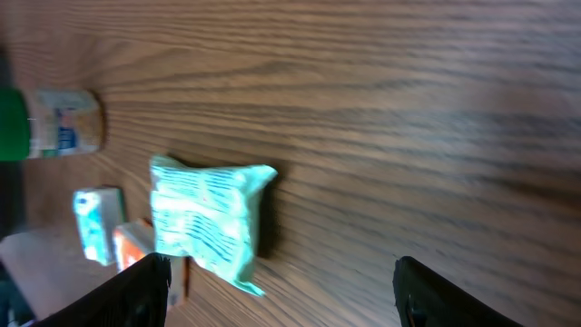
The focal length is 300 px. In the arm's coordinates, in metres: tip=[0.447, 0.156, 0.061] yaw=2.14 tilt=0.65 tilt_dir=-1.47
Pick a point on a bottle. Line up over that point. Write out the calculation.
Bottle: at (51, 118)
Going straight down, the gripper lands at: (362, 214)
Error right in the image: about -0.271 m
Error up in the image: about 0.048 m
Image right, in the arm's axes = (cos(yaw), sin(yaw)) = (cos(2.14), sin(2.14)) = (-0.539, 0.842)
Image up, in the arm's axes = (-sin(yaw), cos(yaw)) = (-0.842, -0.539)
Move = error right * image right + error up * image up = -0.271 * (-0.539, 0.842) + 0.048 * (-0.842, -0.539) = (0.106, -0.254) m
Goal = tip + move = (0.447, 0.156) + (0.106, -0.254) = (0.553, -0.098) m
Distance to move = sqrt(0.106^2 + (-0.254)^2) = 0.275 m
Lined up before moving (within 0.02 m)? 0.275 >= 0.02, so no
